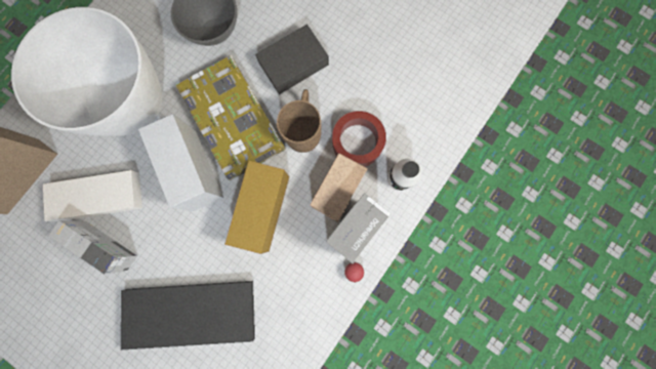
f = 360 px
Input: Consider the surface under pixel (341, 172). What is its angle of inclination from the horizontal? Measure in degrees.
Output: 0
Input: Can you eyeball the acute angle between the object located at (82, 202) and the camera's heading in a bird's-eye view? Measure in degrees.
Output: 86
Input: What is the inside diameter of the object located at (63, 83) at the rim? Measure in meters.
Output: 0.22
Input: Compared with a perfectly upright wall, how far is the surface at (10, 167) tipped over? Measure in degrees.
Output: 0
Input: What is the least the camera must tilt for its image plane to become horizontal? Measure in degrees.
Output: 8
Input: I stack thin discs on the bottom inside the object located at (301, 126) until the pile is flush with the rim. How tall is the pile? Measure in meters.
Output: 0.10
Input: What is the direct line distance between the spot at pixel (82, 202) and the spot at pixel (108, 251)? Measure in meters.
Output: 0.13
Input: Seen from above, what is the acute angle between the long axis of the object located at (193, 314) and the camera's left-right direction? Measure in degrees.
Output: 4
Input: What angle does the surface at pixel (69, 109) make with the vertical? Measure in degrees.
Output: 15
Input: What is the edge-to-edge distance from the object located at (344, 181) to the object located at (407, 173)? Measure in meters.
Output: 0.05
